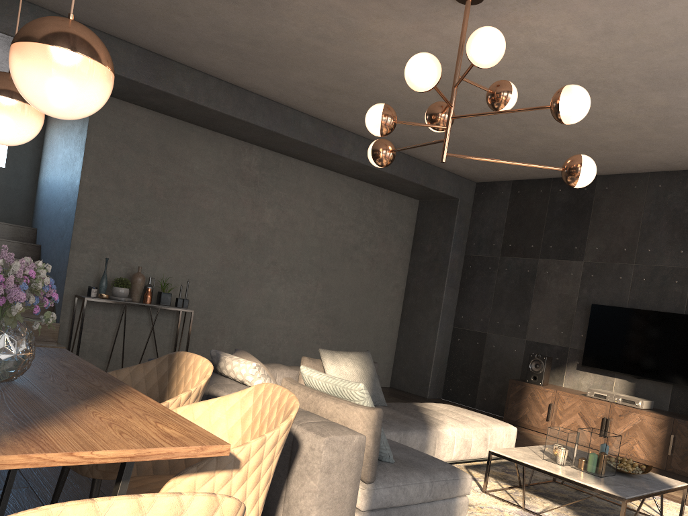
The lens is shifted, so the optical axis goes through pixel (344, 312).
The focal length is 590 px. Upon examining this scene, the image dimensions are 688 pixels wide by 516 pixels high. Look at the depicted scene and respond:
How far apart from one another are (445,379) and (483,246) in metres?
1.90

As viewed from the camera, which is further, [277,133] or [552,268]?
[552,268]

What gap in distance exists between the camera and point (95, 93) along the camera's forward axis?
1.46 metres

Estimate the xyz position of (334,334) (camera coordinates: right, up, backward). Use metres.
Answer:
(-0.12, -0.29, -7.89)

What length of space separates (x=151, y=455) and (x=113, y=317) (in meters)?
5.01

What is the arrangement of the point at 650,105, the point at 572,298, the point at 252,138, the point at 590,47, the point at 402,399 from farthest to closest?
the point at 402,399 → the point at 572,298 → the point at 252,138 → the point at 650,105 → the point at 590,47

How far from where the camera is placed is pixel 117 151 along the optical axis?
19.1 ft

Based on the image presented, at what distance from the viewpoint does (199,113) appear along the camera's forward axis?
231 inches

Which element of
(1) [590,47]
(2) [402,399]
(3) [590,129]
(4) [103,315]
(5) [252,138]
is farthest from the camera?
(2) [402,399]

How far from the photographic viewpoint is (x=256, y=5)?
4.05 metres

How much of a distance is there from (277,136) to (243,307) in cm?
199

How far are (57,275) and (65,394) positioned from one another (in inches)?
183

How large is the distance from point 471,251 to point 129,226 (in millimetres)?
4496

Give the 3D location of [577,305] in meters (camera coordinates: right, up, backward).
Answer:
(2.73, 0.08, -6.94)

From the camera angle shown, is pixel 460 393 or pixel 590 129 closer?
pixel 590 129

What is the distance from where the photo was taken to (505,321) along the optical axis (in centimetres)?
765

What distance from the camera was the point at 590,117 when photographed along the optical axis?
16.8 feet

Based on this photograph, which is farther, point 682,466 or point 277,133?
point 277,133

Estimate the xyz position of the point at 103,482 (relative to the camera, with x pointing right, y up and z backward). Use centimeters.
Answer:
(-129, -91, -318)

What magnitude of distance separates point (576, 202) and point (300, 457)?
5.70 m

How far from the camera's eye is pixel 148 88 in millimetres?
5281

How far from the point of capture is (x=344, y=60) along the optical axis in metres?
4.73

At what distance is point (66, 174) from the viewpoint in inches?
237
